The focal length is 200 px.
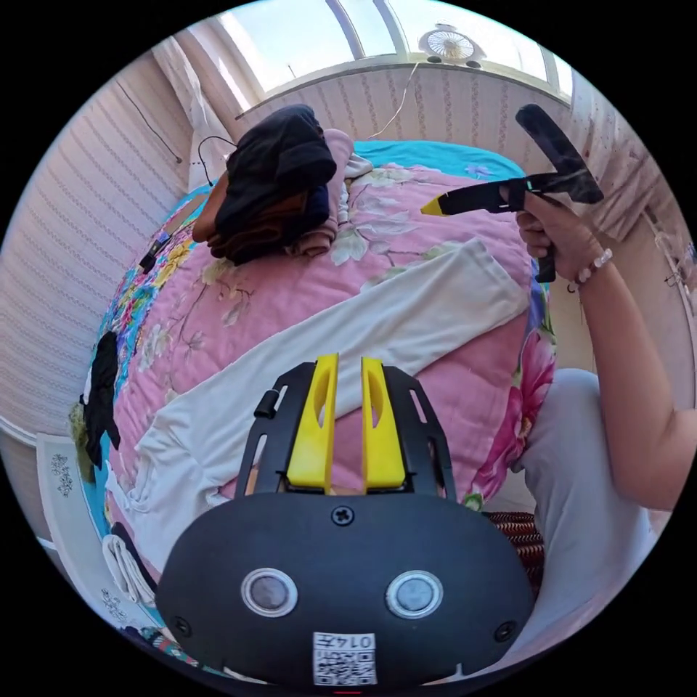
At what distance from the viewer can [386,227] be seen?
1.024 feet

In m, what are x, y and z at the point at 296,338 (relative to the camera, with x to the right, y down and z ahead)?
(-0.079, -0.022, 0.280)

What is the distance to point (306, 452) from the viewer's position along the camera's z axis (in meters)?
0.07

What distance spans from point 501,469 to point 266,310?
0.42 metres

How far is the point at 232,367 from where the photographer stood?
29.7 centimetres

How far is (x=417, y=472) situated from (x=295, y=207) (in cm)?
36.1

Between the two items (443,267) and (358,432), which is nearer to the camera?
(358,432)

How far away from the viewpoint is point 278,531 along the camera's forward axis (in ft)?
0.13

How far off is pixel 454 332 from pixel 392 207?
27.8cm

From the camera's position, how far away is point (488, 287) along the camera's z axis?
9.32 inches

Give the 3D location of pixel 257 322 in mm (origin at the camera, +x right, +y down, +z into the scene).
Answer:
(-156, -52, 311)

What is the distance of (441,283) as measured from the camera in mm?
256

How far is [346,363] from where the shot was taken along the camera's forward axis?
252mm

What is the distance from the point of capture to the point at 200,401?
0.961 ft

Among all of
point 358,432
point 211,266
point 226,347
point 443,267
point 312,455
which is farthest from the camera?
point 211,266

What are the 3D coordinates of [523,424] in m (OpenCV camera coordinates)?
(0.238, 0.097, 0.216)

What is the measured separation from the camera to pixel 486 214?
27.3cm

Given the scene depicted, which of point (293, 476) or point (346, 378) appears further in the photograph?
point (346, 378)

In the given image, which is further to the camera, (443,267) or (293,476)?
(443,267)

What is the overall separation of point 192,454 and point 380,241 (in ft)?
1.57

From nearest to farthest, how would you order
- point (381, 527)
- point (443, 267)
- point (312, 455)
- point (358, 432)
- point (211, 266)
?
point (381, 527)
point (312, 455)
point (358, 432)
point (443, 267)
point (211, 266)

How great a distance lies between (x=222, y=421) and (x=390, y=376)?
0.29 metres

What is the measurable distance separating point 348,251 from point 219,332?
274 mm
